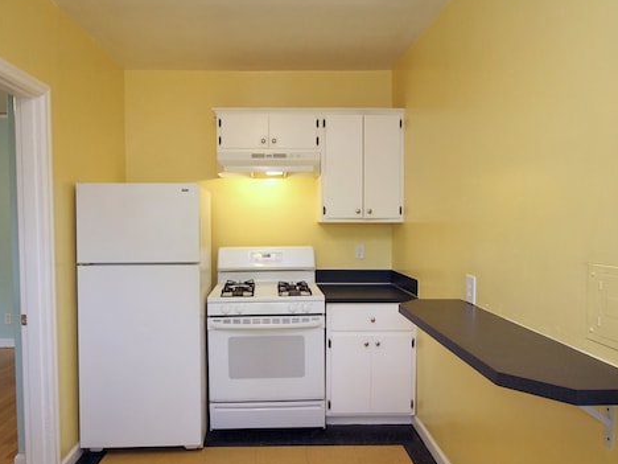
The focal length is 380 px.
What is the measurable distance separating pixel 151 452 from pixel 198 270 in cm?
121

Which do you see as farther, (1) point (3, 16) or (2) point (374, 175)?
(2) point (374, 175)

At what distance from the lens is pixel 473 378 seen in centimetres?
194

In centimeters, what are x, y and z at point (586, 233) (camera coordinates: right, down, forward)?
(83, 1, 126)

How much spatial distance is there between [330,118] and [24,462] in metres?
2.97

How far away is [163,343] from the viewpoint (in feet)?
7.36

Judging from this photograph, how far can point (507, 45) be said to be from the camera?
66.2 inches

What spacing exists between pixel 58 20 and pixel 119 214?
1139 mm

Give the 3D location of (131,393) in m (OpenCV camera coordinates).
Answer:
(-1.09, 0.99, 2.21)

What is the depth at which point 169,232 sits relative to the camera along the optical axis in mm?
2241

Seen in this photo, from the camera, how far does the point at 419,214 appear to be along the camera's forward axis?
2696 millimetres

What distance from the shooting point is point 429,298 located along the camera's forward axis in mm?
2484

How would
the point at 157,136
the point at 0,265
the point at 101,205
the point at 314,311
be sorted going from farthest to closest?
1. the point at 0,265
2. the point at 157,136
3. the point at 314,311
4. the point at 101,205

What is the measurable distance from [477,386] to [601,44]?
1.45m

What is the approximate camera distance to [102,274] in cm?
219

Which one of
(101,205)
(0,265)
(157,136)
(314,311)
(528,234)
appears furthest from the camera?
(0,265)

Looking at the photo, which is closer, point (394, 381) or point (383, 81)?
point (394, 381)

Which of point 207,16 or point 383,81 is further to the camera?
point 383,81

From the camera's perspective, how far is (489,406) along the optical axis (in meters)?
1.79

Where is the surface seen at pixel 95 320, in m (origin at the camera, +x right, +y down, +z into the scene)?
(-1.29, 0.53, 2.18)

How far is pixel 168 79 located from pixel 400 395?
299cm

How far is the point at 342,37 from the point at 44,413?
290 centimetres

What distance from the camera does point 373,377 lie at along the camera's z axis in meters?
2.67
